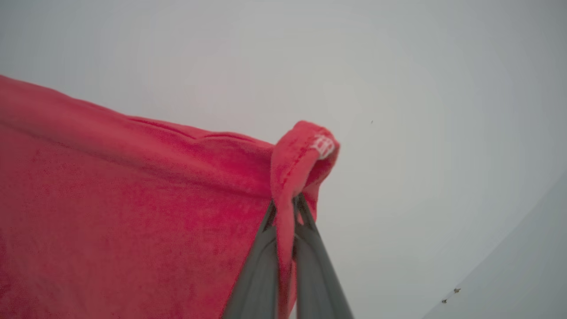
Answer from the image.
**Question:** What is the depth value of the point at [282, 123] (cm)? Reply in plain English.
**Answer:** The point at [282, 123] has a depth from the camera of 32.1 centimetres.

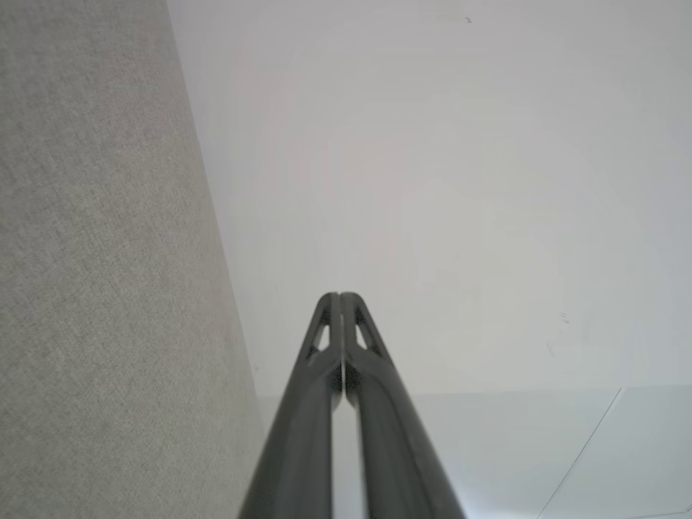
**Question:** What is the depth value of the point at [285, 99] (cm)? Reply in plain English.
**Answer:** The point at [285, 99] has a depth from the camera of 50.4 centimetres.

